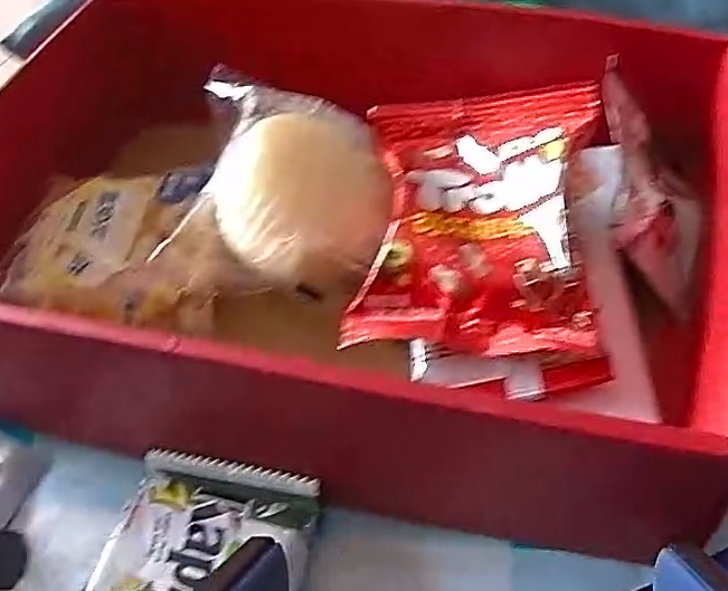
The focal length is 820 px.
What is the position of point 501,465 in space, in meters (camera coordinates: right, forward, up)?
(0.034, 0.200, -0.042)

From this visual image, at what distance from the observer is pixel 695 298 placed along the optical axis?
277 mm

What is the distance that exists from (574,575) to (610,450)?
6.3cm

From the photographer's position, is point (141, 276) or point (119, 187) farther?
point (119, 187)

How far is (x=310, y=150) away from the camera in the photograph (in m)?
0.283

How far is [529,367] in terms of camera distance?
243 mm

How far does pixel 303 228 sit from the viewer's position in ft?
0.878

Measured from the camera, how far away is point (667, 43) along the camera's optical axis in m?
0.292

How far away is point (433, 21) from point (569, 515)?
0.201 m

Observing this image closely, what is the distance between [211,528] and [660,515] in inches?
4.87

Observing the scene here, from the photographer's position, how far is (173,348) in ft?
0.683

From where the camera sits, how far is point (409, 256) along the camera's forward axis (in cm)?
25.3

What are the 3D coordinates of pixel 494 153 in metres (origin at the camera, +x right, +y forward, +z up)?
(0.043, 0.275, 0.048)

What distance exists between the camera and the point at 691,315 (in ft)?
0.900

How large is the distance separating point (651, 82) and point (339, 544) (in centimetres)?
20.8

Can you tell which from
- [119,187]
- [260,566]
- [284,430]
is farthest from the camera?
[119,187]

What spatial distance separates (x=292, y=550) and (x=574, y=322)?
0.343ft

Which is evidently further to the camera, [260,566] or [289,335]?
[289,335]

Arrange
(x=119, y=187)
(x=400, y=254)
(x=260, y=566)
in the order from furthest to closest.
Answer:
(x=119, y=187) > (x=400, y=254) > (x=260, y=566)

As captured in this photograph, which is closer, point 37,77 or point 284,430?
point 284,430

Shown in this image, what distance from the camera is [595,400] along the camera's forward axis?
0.241 m

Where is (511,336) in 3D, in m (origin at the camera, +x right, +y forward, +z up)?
(0.043, 0.243, -0.012)

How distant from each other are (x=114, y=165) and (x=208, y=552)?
0.696 ft
